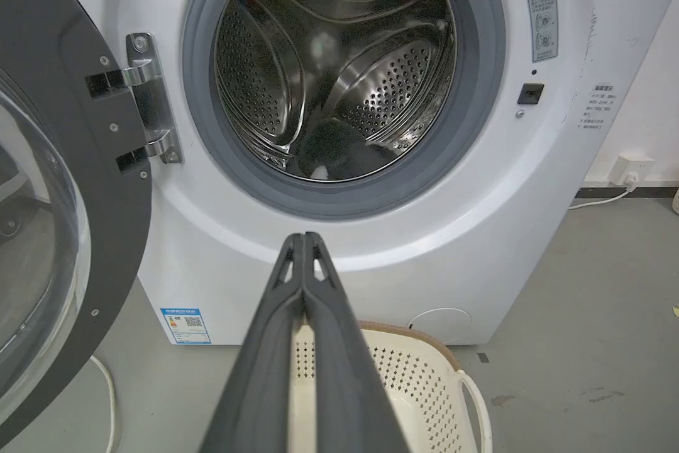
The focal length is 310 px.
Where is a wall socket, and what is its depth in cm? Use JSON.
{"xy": [633, 162], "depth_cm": 89.1}
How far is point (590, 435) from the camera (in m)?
0.47
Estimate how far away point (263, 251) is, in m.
0.46
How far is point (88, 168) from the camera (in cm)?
27.8
